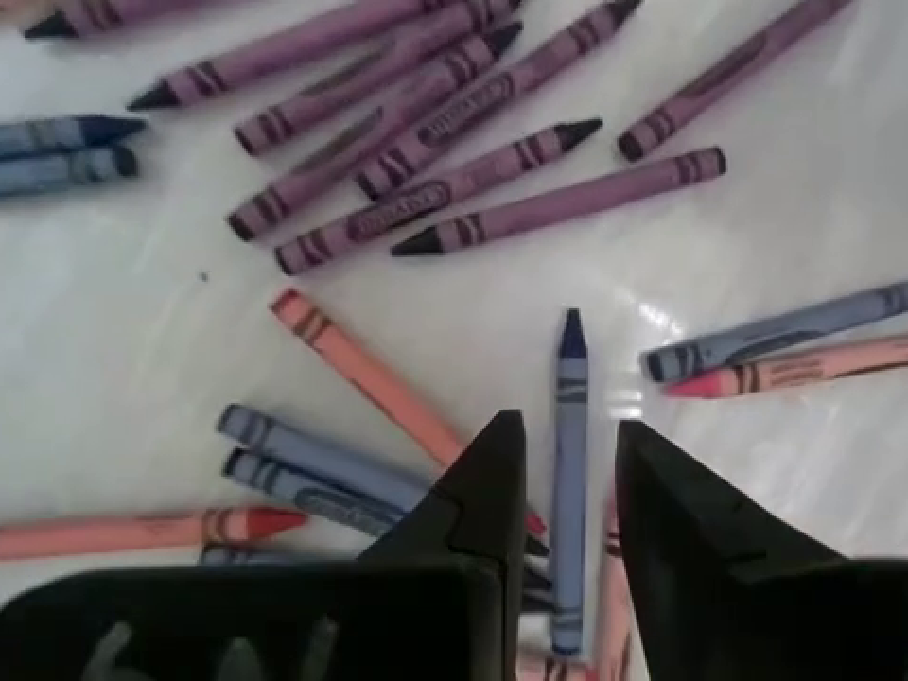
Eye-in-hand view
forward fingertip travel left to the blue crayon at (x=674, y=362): 6 cm
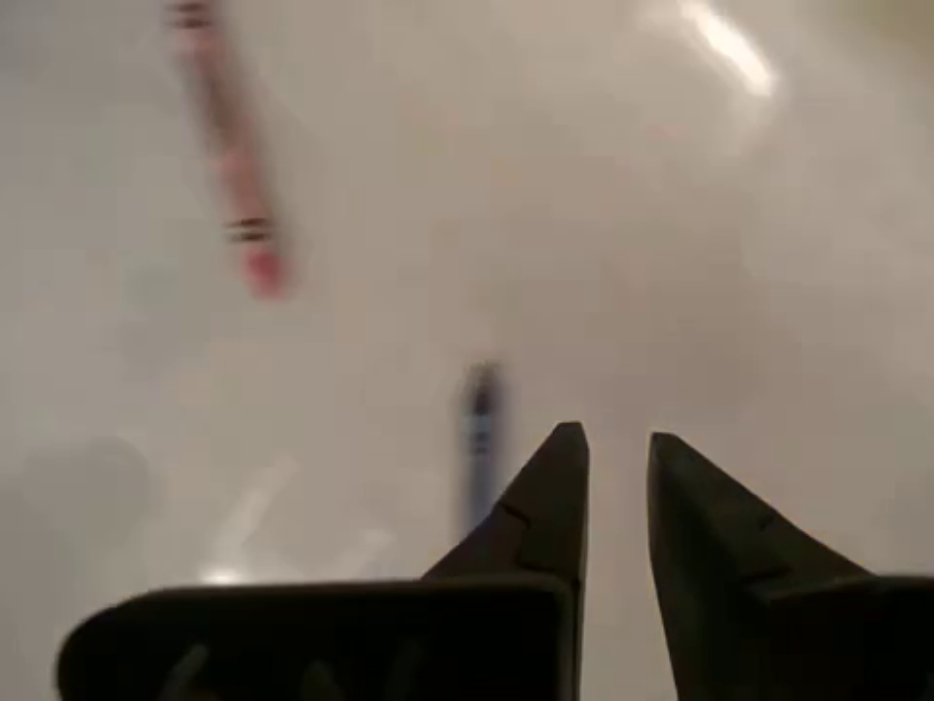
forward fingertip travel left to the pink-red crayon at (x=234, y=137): 11 cm
